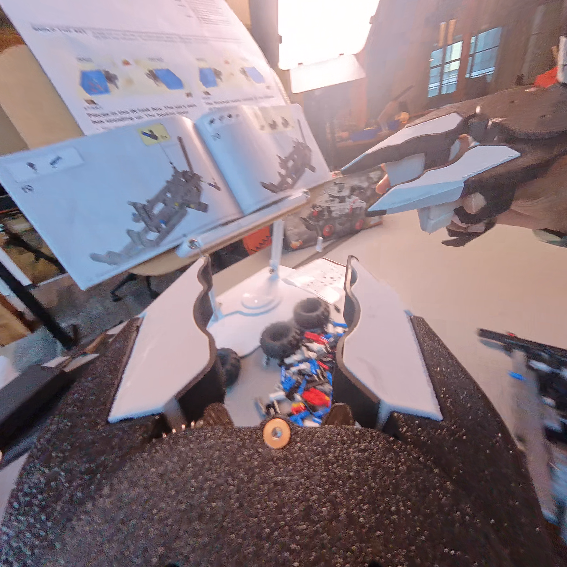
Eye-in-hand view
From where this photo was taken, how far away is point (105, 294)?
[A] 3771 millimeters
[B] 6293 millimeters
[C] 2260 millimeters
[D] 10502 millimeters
[C] 2260 millimeters
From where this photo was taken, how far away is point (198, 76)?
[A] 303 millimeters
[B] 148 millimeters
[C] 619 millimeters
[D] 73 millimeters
[A] 303 millimeters
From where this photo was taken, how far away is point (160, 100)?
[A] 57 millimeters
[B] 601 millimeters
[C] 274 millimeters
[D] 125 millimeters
[C] 274 millimeters
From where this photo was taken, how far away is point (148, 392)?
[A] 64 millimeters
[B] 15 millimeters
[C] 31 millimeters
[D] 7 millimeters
[A] 64 millimeters
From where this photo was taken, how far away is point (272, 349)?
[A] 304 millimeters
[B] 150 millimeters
[A] 304 millimeters
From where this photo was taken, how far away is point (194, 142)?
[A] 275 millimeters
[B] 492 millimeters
[A] 275 millimeters
